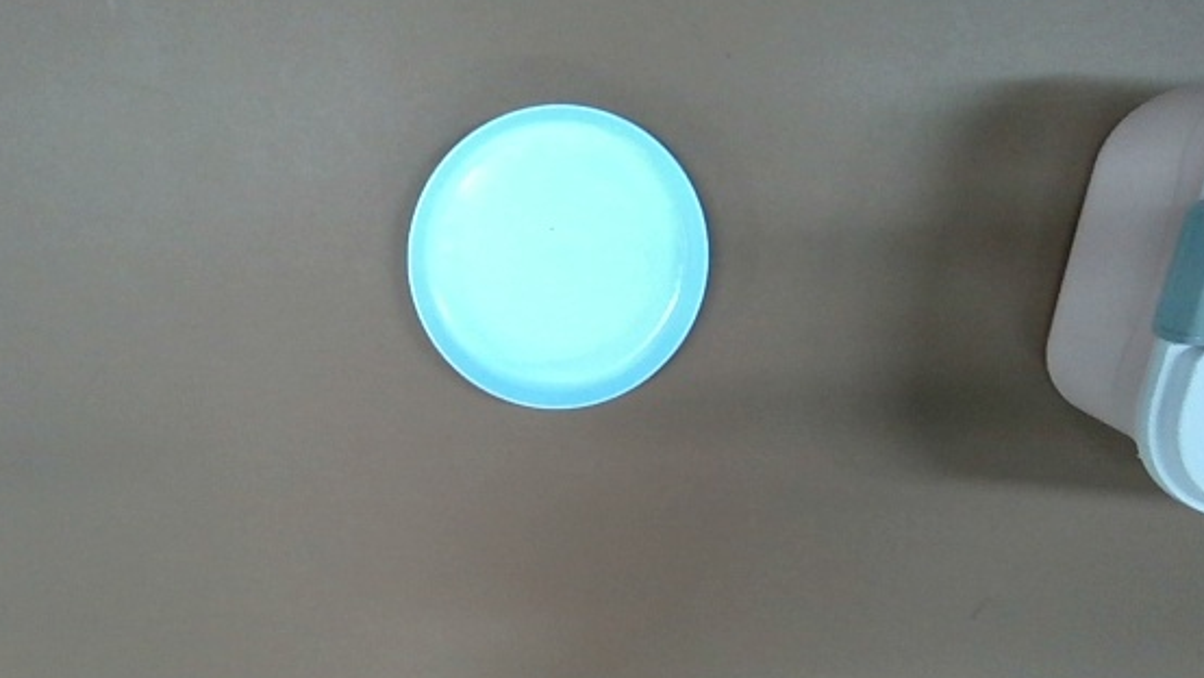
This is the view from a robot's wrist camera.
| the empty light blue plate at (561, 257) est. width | 187 mm |
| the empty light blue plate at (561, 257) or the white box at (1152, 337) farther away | the empty light blue plate |
